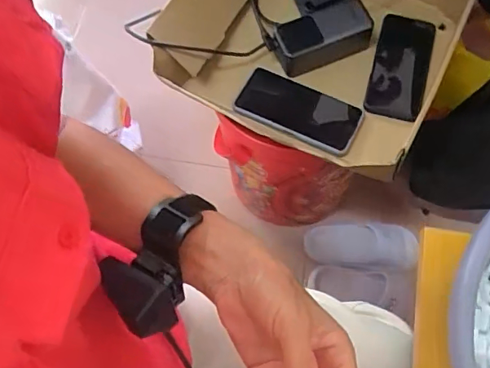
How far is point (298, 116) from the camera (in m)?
0.618
